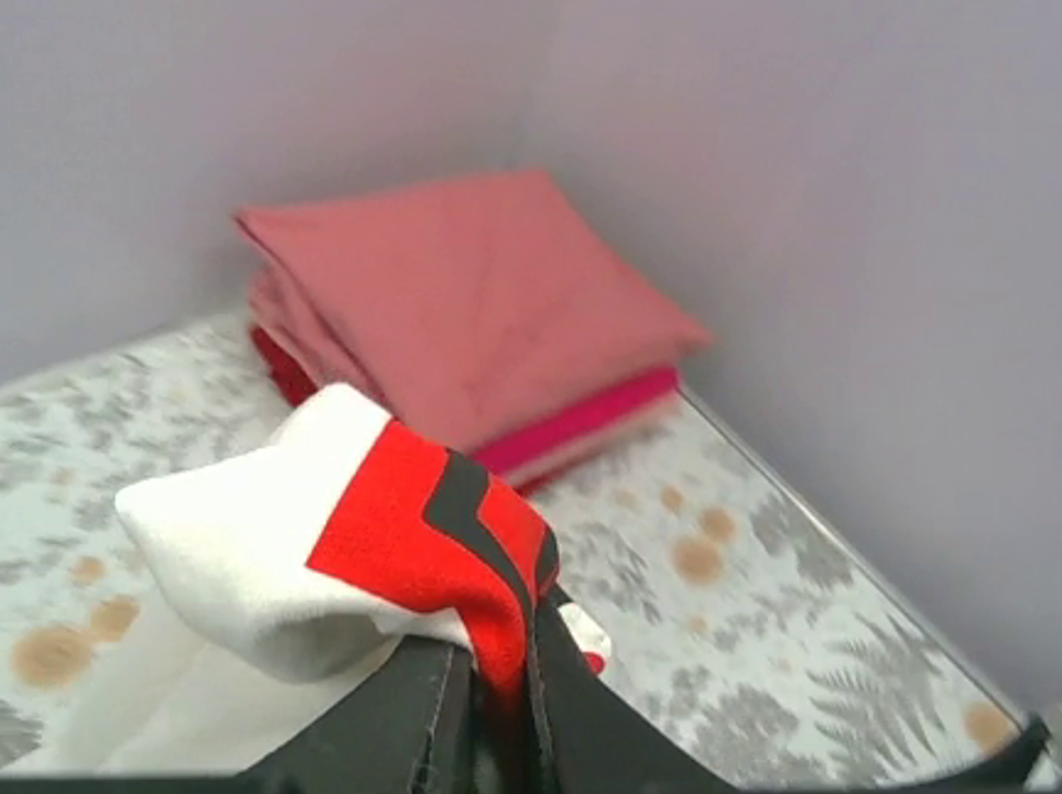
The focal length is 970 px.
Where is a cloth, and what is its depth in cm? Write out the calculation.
Pixel: (464, 300)
Edges: (275, 343), (653, 287)
Size in the image = √((653 - 275)² + (343 - 287)²) = 382 px
Actual size ≈ 28.6 cm
Depth = focal length × actual size / size in the image = 970 × 28.6 / 382 = 72.6 cm
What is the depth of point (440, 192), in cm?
72.4
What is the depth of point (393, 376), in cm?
59.3
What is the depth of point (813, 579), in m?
0.719
